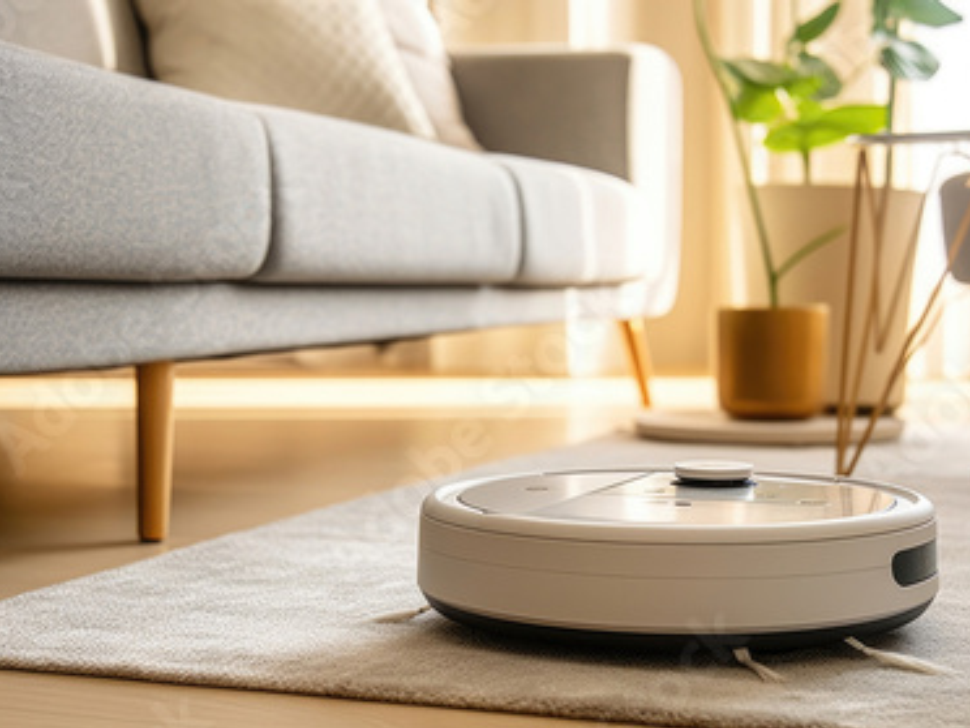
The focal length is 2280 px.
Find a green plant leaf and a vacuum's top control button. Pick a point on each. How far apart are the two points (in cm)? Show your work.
Green plant leaf: at (825, 129), depth ≈ 322.8 cm
Vacuum's top control button: at (713, 470), depth ≈ 191.2 cm
Offset in the image plane ≈ 50.4 cm
Depth offset = 322.8 − 191.2 = 131.6 cm
Straight-line distance = √(offset in the image plane² + depth offset²) = √(50.4² + 131.6²) = 140.9 cm
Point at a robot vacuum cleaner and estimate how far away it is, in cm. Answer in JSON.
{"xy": [679, 557], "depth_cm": 175.5}
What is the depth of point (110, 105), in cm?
213.3
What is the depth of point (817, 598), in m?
1.77
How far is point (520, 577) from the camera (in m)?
1.79
